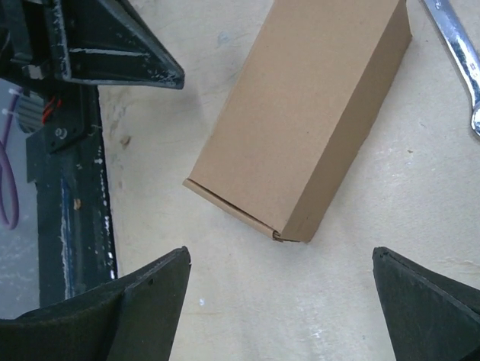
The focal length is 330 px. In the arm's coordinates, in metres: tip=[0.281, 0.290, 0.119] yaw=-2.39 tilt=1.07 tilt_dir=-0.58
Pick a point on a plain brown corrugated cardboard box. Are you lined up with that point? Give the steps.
Plain brown corrugated cardboard box: pixel (309, 91)
Where the gripper would land if lowered vertically: (341, 250)
Error right in the image ~ -0.005 m
Error up in the image ~ 0.103 m
Image right, in the arm's axes = (cos(yaw), sin(yaw)) = (cos(-2.39), sin(-2.39)) = (-0.731, -0.683)
Image up, in the arm's axes = (-sin(yaw), cos(yaw)) = (0.683, -0.731)
Move = error right * image right + error up * image up = -0.005 * (-0.731, -0.683) + 0.103 * (0.683, -0.731) = (0.074, -0.072) m
New position = tip + move = (0.281, 0.290) + (0.074, -0.072) = (0.355, 0.218) m
Length of the move = sqrt(0.074**2 + (-0.072)**2) = 0.103 m
Lined up (within 0.02 m)? 0.103 >= 0.02, so no
